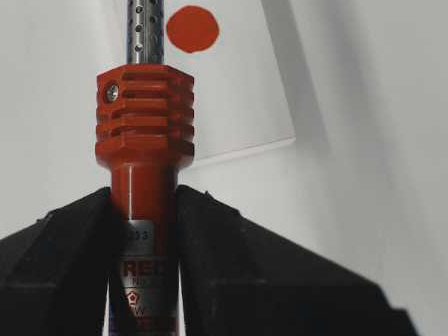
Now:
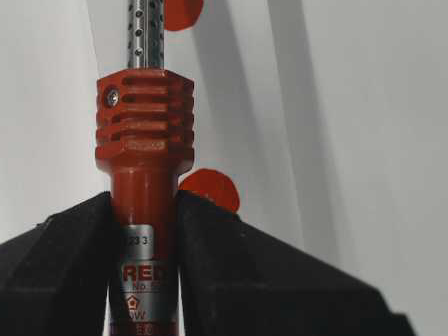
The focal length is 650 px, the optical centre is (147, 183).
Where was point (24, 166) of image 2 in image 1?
[44, 46]
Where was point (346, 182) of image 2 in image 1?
[311, 34]
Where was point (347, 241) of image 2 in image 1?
[317, 82]
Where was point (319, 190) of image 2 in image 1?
[290, 43]
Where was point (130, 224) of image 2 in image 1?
moved
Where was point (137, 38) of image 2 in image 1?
moved
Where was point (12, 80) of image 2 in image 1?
out of view
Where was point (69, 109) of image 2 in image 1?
out of view
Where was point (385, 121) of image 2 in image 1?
out of view
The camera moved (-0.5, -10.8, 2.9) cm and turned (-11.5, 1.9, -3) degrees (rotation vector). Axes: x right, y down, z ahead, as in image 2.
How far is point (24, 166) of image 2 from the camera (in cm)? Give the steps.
Match in image 1: (44, 46)
Lens distortion: small
With the camera's turn undone = (44, 46) rotated by (11.5, -1.9, 3) degrees = (25, -106)
Disparity in y = -106 - 166 = -272 px
Pixels from centre = -106 - 183 = -289 px
Depth = (focal length · move down - pixels from centre · move ahead) / disparity = (650 · (-10.8) - (-289) · 2.9) / (-272) = (-7020 - (-838.1)) / (-272) = -6181.9 / (-272) = 22.7 cm
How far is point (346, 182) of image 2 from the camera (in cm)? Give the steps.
Match in image 1: (311, 34)
Lens distortion: small
With the camera's turn undone = (311, 34) rotated by (11.5, -1.9, 3) degrees = (310, -101)
Disparity in y = -101 - 182 = -283 px
Pixels from centre = -101 - 183 = -284 px
Depth = (focal length · move down - pixels from centre · move ahead) / disparity = (650 · (-10.8) - (-284) · 2.9) / (-283) = (-7020 - (-823.6)) / (-283) = -6196.4 / (-283) = 21.9 cm
